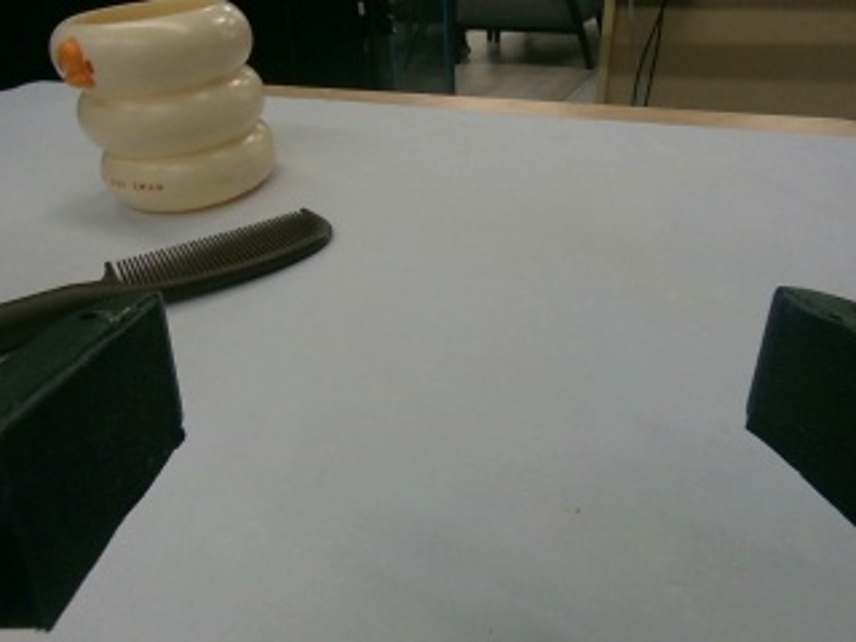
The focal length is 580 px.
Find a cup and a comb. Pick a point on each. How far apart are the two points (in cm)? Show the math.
Cup: at (153, 54), depth: about 28.1 cm
Comb: at (231, 258), depth: about 27.4 cm
Gap in the image plane: about 10.8 cm
Depth gap = 28.1 - 27.4 = 0.7 cm
Total distance = sqrt(gap in the image plane^2 + depth gap^2) = sqrt(10.8^2 + 0.7^2) = 10.8 cm
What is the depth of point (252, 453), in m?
0.18
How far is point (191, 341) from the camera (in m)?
0.23
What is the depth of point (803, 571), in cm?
13.5
